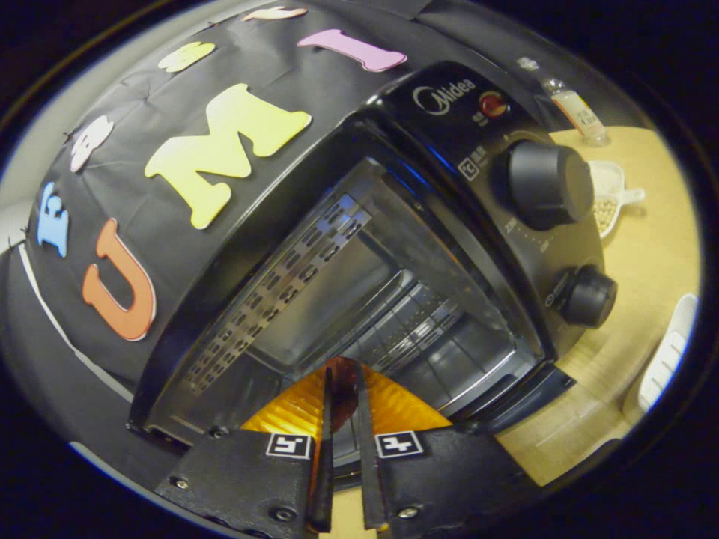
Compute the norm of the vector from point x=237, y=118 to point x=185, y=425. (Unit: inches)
24.8 in
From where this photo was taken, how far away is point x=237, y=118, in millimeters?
388 mm
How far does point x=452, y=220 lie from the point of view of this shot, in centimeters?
7.3 cm
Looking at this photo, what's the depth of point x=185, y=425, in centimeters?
12.0 cm
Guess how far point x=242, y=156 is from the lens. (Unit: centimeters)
40.7 cm
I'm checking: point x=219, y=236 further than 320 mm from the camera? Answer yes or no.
yes
